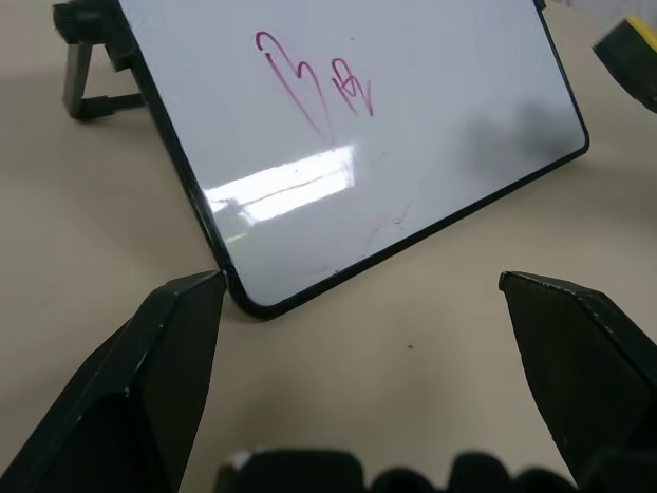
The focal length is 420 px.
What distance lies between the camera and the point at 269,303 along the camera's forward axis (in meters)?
0.156

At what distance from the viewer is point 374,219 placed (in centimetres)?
18.6

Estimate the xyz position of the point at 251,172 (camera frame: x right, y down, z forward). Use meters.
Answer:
(-0.030, -0.029, 0.163)

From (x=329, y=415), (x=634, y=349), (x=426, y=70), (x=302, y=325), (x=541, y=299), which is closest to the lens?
(x=634, y=349)

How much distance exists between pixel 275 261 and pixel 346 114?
7.7 centimetres

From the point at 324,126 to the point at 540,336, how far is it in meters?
0.128

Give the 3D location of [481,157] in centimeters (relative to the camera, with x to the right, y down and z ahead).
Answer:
(8.3, -4.9, 22.7)

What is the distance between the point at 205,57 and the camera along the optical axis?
0.160m

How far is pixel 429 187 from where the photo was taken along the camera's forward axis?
0.672 feet

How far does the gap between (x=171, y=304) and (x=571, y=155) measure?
0.931 ft

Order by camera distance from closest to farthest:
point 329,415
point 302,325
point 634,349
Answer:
point 634,349
point 329,415
point 302,325

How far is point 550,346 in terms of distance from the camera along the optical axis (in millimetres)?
81

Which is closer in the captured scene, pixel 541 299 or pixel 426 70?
pixel 541 299

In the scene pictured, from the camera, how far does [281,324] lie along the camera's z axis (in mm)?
158

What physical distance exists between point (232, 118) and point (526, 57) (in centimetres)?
20.7

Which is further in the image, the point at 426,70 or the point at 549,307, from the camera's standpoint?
the point at 426,70

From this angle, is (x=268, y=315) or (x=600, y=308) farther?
(x=268, y=315)

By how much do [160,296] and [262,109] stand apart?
0.372ft

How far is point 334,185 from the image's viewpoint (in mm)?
180

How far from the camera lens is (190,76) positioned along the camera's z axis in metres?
0.156

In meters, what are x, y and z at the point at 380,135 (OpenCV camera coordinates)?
(0.024, -0.052, 0.196)

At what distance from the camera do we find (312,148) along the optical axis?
0.582 ft

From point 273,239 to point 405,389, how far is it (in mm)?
73
